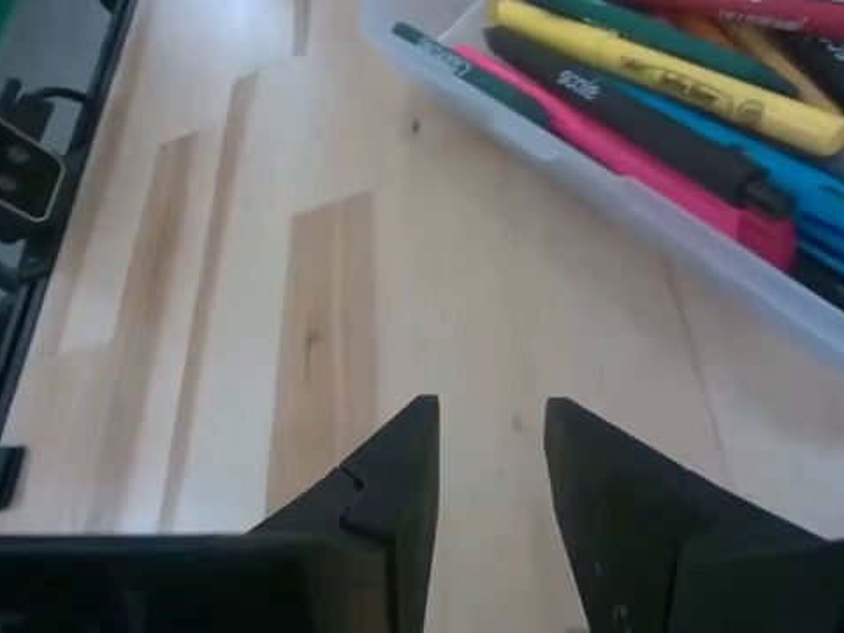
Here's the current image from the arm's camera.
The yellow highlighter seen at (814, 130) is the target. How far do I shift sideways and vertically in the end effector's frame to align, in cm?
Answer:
right: 7.5 cm, up: 5.1 cm
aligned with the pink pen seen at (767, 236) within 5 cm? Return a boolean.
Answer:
false
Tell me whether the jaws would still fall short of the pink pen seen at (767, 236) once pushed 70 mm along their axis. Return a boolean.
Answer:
false
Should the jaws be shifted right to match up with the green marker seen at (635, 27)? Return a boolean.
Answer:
true
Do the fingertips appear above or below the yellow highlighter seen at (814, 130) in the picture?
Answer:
below
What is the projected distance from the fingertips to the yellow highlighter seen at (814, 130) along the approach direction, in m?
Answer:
approx. 0.041 m
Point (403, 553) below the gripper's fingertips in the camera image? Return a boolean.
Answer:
true
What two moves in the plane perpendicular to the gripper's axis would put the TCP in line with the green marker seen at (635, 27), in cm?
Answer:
right: 4.7 cm, up: 7.8 cm
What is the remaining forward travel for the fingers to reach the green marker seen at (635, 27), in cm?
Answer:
approx. 9.2 cm
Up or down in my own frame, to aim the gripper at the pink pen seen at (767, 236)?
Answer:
up
